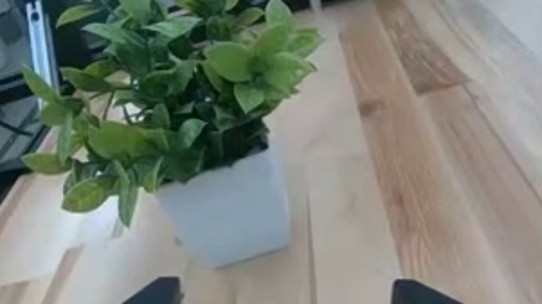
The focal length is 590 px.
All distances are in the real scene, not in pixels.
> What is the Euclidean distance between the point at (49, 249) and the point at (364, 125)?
0.225 meters
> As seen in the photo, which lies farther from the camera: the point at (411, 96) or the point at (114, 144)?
The point at (411, 96)
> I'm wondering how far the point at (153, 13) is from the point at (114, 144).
0.066 meters
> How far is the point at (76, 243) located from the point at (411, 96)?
0.243 meters
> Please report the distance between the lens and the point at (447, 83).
0.400 meters
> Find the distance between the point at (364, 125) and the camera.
0.387 meters
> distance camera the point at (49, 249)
0.383 meters
